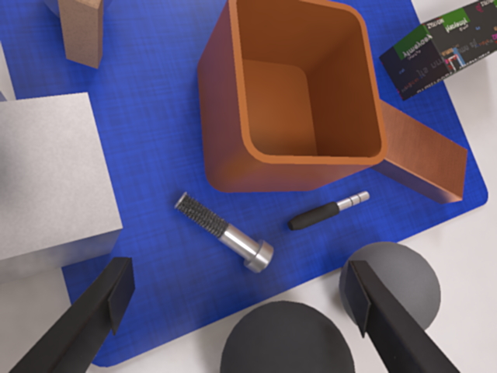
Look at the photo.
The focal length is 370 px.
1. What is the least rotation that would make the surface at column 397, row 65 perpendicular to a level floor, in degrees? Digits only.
0
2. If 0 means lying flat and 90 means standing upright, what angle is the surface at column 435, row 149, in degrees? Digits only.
0
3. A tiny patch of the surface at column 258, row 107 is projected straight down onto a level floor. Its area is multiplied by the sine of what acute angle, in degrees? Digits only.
90
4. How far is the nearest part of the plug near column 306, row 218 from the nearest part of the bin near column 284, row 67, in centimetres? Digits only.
1.2
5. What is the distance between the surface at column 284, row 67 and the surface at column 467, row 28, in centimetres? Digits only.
14.9
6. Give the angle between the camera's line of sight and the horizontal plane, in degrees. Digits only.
64
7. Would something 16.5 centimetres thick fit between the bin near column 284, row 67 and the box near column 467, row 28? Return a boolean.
False
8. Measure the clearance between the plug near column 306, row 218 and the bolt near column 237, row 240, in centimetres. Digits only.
2.0
